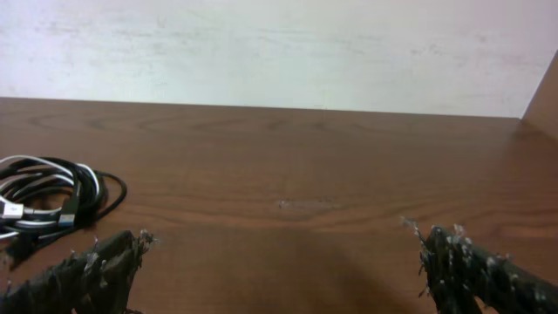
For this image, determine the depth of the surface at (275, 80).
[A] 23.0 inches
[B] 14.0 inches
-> A
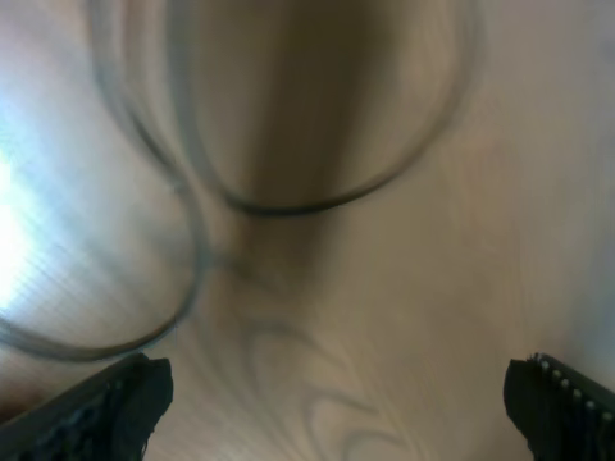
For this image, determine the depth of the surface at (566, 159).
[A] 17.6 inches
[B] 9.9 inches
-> A
